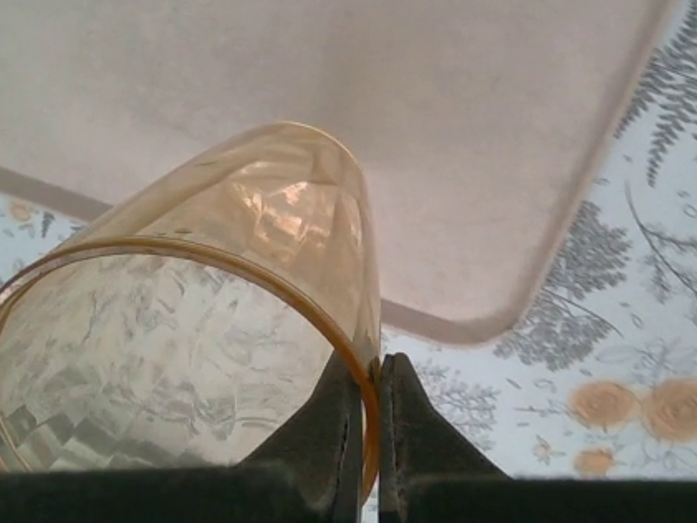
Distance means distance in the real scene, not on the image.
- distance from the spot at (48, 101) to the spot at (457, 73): 7.5 inches
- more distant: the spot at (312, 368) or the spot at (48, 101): the spot at (48, 101)
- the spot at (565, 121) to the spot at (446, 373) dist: 5.6 inches
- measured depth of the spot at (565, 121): 11.0 inches
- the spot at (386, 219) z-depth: 12.2 inches
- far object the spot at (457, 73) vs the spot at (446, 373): the spot at (446, 373)
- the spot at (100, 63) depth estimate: 12.0 inches
